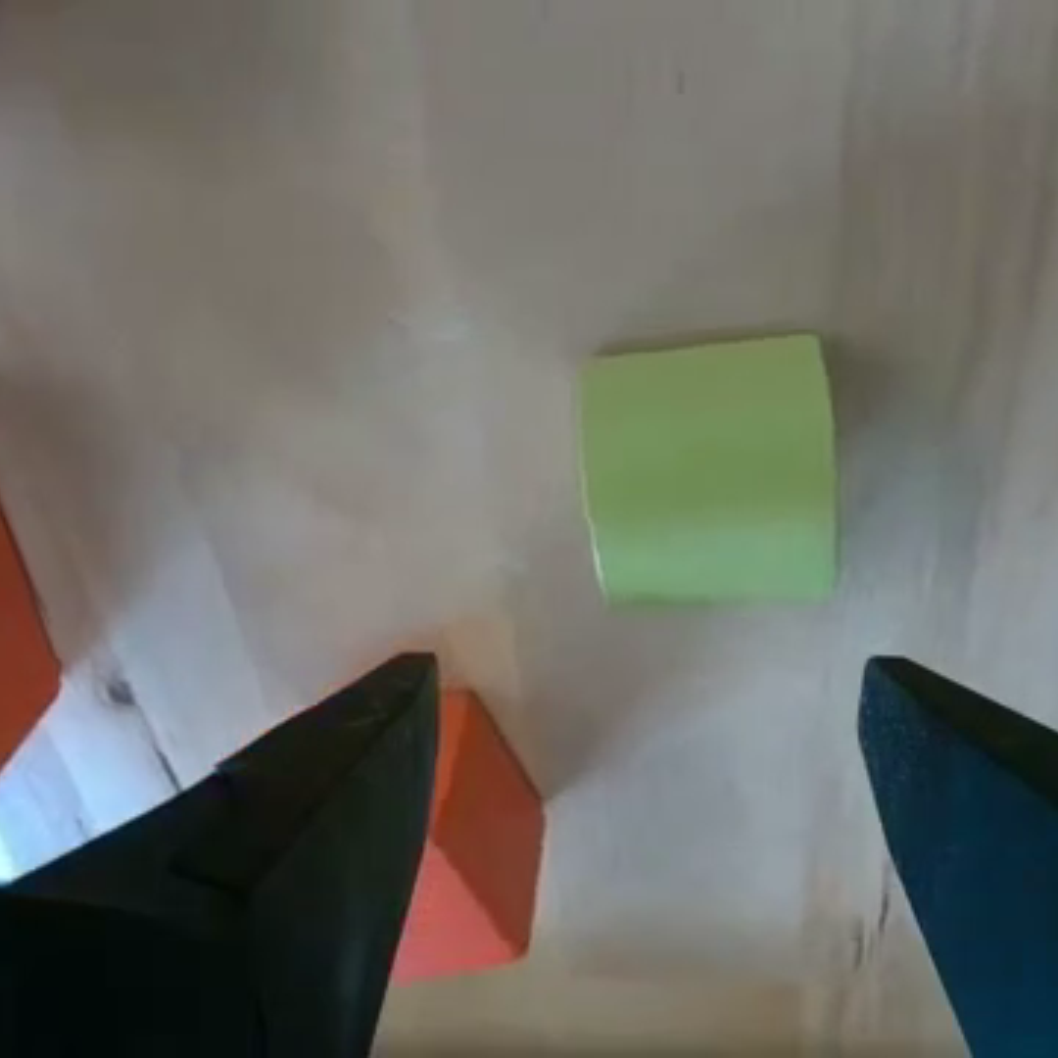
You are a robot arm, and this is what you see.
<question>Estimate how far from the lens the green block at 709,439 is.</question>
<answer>0.105 m</answer>
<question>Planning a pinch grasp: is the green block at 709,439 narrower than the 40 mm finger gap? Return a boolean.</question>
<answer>true</answer>
